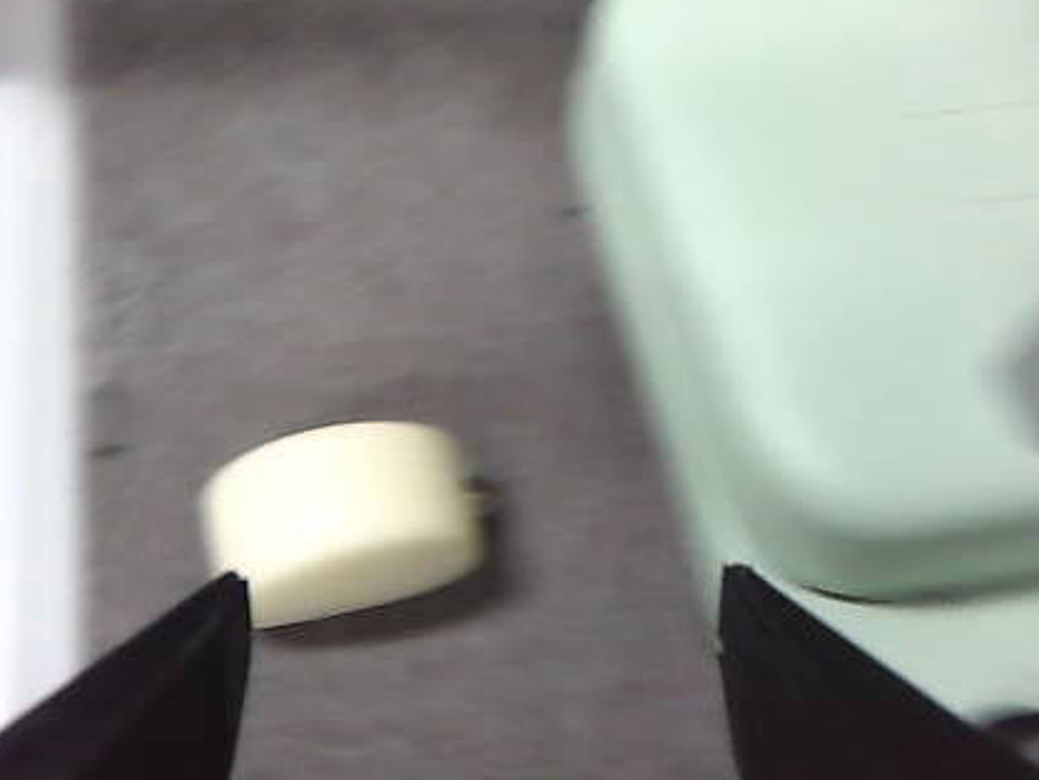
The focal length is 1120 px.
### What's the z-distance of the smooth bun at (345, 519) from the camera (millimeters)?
251 mm.

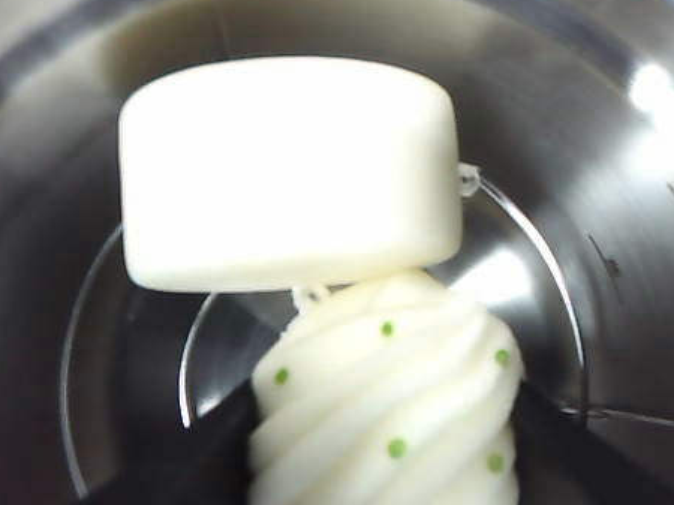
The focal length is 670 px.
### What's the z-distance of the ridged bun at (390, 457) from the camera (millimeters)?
97 mm.

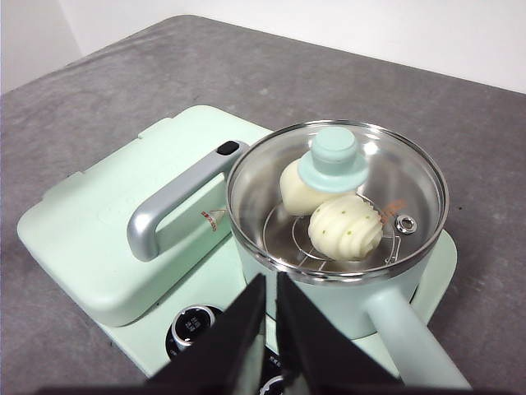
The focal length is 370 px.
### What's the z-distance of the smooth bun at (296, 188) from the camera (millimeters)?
307 mm.

